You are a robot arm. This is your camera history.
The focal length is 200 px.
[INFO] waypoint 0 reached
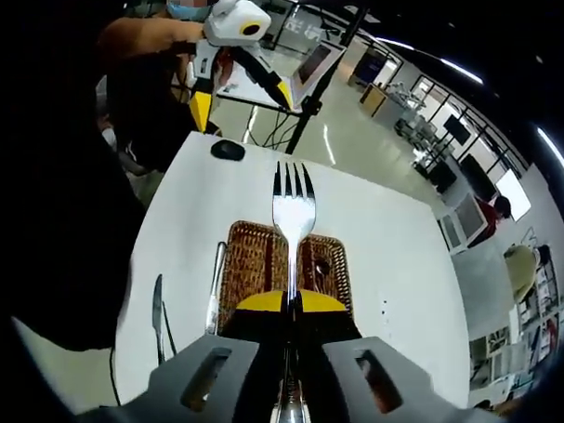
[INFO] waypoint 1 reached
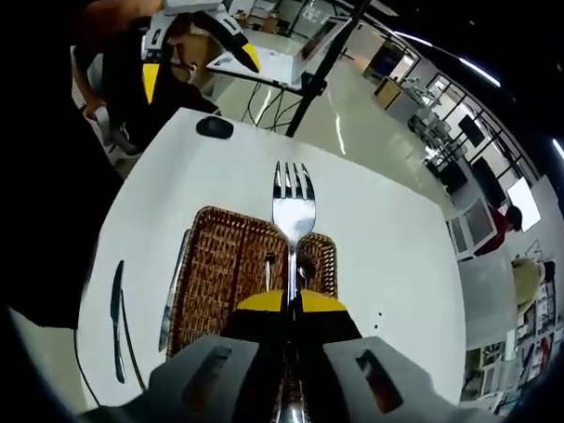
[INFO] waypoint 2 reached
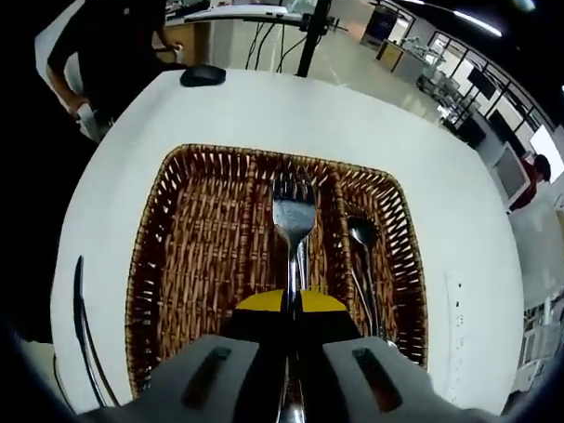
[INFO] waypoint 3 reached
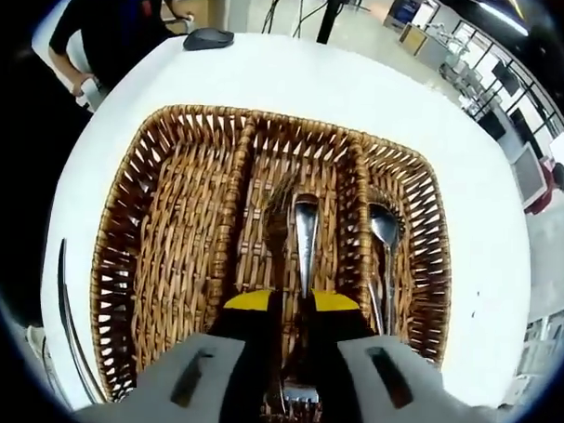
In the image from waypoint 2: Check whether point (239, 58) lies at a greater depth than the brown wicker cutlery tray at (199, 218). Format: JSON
{"estimate": true}
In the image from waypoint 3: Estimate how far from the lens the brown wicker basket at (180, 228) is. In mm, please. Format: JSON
{"estimate_mm": 139}
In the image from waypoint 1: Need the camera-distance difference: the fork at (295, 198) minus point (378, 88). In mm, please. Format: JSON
{"estimate_mm": -3973}
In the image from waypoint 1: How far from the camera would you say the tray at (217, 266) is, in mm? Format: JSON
{"estimate_mm": 311}
